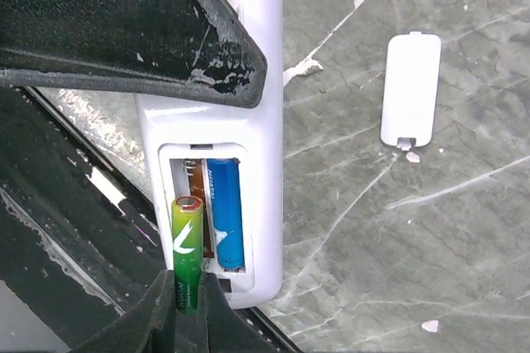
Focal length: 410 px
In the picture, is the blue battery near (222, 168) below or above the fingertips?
In the picture, the blue battery near (222, 168) is above the fingertips.
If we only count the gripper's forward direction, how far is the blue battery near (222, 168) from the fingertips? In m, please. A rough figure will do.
Approx. 0.01 meters.
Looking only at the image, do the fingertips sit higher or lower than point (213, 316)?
The fingertips are higher in the image.
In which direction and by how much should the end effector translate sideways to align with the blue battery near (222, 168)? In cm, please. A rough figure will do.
Looks like 1 centimeter right.
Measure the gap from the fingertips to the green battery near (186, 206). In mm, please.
Something like 32 millimeters.
